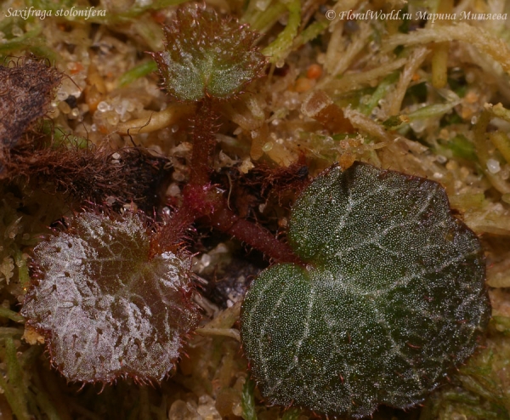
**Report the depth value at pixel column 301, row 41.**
4.8 cm.

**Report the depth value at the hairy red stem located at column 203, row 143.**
4.5 cm.

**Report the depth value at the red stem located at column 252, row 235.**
4.6 cm.

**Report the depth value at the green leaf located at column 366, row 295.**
4.3 cm.

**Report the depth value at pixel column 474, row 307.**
4.5 cm.

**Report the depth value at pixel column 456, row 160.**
4.9 cm.

